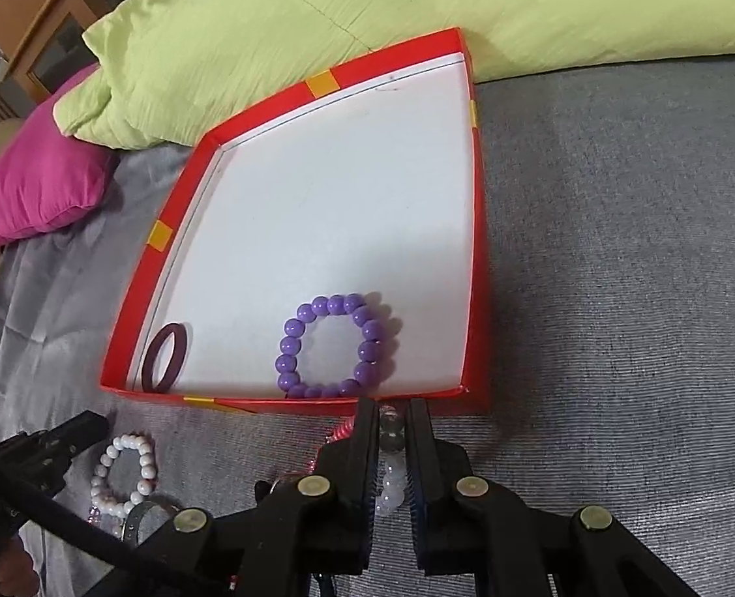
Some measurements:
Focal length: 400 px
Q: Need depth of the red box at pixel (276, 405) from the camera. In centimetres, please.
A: 16.1 centimetres
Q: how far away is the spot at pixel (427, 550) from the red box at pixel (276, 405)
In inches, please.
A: 4.3 inches
